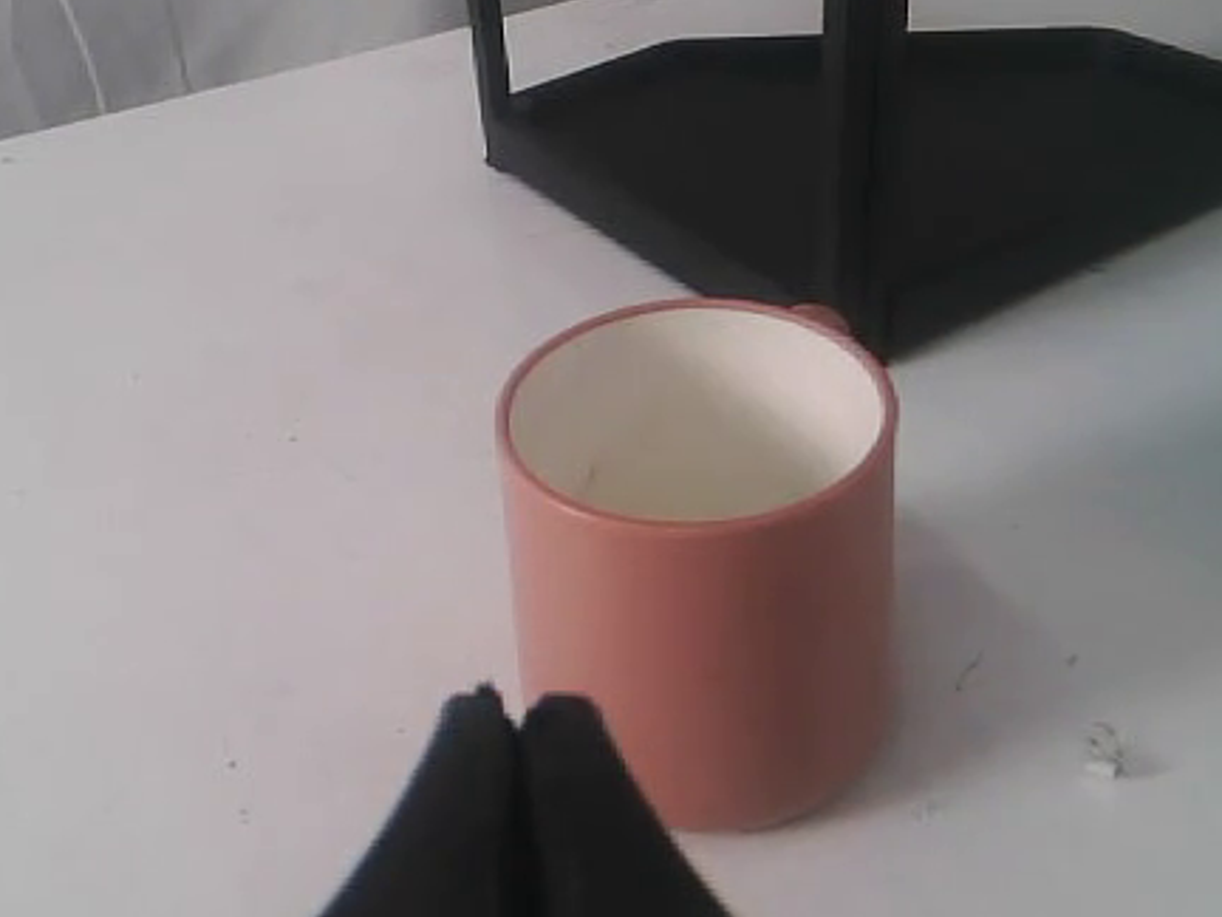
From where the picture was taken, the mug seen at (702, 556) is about 9.8 inches away.
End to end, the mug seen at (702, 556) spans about 4.4 inches.
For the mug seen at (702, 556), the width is 3.0 inches.
